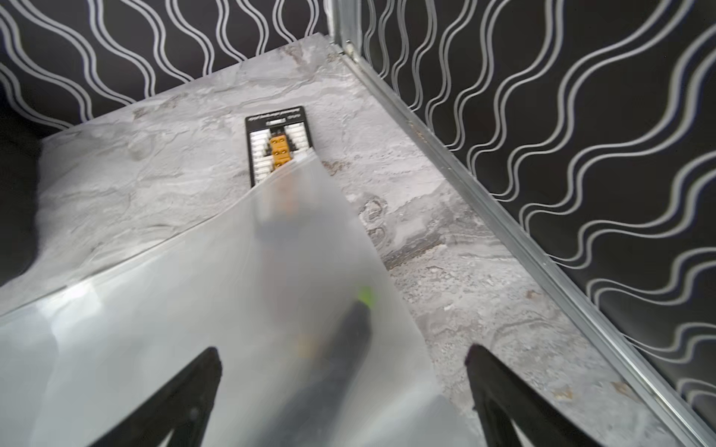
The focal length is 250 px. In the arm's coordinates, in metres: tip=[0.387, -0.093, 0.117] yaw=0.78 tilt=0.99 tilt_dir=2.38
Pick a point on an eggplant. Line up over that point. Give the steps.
Eggplant: at (351, 332)
Where the gripper would land: (353, 368)
Error right in the image ≈ -0.002 m
Error up in the image ≈ 0.023 m
Image right, in the arm's axes = (cos(yaw), sin(yaw)) = (cos(0.78), sin(0.78)) = (0.711, 0.703)
Image up, in the arm's axes = (-sin(yaw), cos(yaw)) = (-0.703, 0.711)
Move = error right * image right + error up * image up = -0.002 * (0.711, 0.703) + 0.023 * (-0.703, 0.711) = (-0.018, 0.015) m
Goal = tip + move = (0.387, -0.093) + (-0.018, 0.015) = (0.369, -0.078) m
Length of the move = sqrt((-0.018)^2 + 0.015^2) = 0.023 m
Lined up before the move (within 0.02 m)? 0.023 >= 0.02, so no
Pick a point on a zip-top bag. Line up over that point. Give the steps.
Zip-top bag: at (174, 289)
Where the gripper would land: (353, 368)
Error right in the image ≈ -0.157 m
Error up in the image ≈ 0.054 m
Image right, in the arm's axes = (cos(yaw), sin(yaw)) = (cos(0.78), sin(0.78)) = (0.711, 0.703)
Image up, in the arm's axes = (-sin(yaw), cos(yaw)) = (-0.703, 0.711)
Move = error right * image right + error up * image up = -0.157 * (0.711, 0.703) + 0.054 * (-0.703, 0.711) = (-0.150, -0.072) m
Goal = tip + move = (0.387, -0.093) + (-0.150, -0.072) = (0.237, -0.165) m
Length of the move = sqrt((-0.150)^2 + (-0.072)^2) = 0.166 m
Lined up before the move (within 0.02 m)? 0.166 >= 0.02, so no
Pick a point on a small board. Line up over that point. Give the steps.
Small board: at (277, 131)
Where the gripper would land: (353, 368)
Error right in the image ≈ -0.082 m
Error up in the image ≈ 0.209 m
Image right, in the arm's axes = (cos(yaw), sin(yaw)) = (cos(0.78), sin(0.78)) = (0.711, 0.703)
Image up, in the arm's axes = (-sin(yaw), cos(yaw)) = (-0.703, 0.711)
Move = error right * image right + error up * image up = -0.082 * (0.711, 0.703) + 0.209 * (-0.703, 0.711) = (-0.205, 0.091) m
Goal = tip + move = (0.387, -0.093) + (-0.205, 0.091) = (0.182, -0.002) m
Length of the move = sqrt((-0.205)^2 + 0.091^2) = 0.224 m
Lined up before the move (within 0.02 m)? 0.224 >= 0.02, so no
